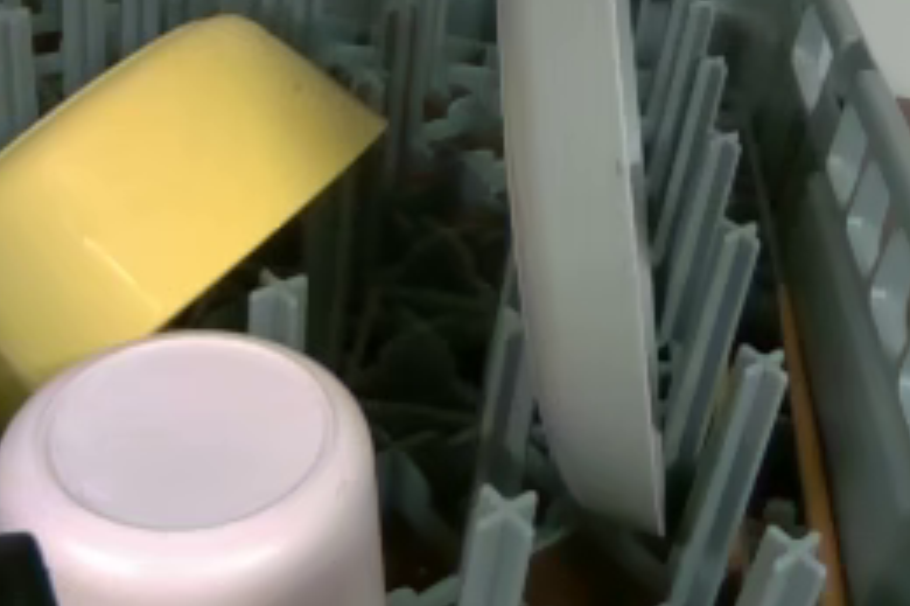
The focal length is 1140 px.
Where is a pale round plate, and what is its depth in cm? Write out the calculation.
Pixel: (565, 8)
Endpoints: (510, 156), (639, 145)
Size in pixels = √((639 − 510)² + (156 − 145)²) = 129 px
True size ≈ 2.4 cm
Depth = focal length × true size / size in pixels = 1140 × 2.4 / 129 = 21.2 cm
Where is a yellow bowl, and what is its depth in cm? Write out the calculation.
Pixel: (92, 232)
Endpoints: (60, 109), (202, 291)
Size in pixels = √((202 − 60)² + (291 − 109)²) = 231 px
True size ≈ 5.5 cm
Depth = focal length × true size / size in pixels = 1140 × 5.5 / 231 = 27.1 cm
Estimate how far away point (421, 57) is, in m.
0.479
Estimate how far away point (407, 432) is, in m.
0.319
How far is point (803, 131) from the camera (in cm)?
43.6
